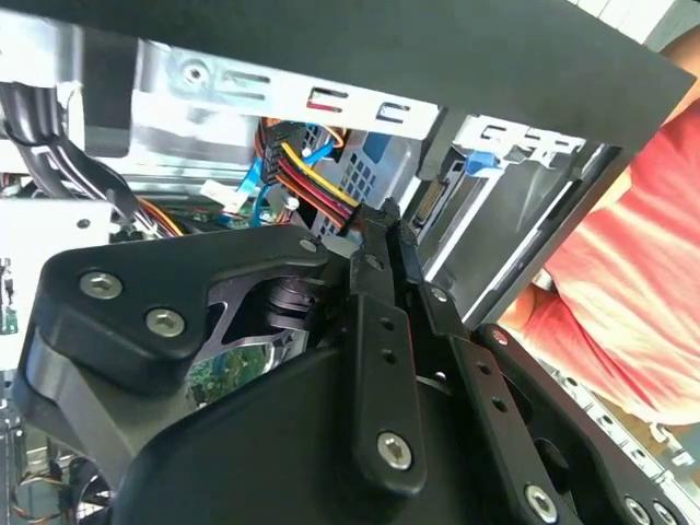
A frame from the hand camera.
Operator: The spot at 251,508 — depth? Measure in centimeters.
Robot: Roughly 5.6 centimeters.
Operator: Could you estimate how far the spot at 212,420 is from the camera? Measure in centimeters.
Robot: Roughly 6.5 centimeters.
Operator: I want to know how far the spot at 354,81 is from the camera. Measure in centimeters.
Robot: Roughly 10.4 centimeters.
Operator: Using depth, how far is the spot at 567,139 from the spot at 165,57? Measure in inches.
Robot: Roughly 6.1 inches.
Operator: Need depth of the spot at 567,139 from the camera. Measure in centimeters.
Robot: Roughly 17.4 centimeters.
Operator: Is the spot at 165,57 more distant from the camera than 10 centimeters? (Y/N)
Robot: N.
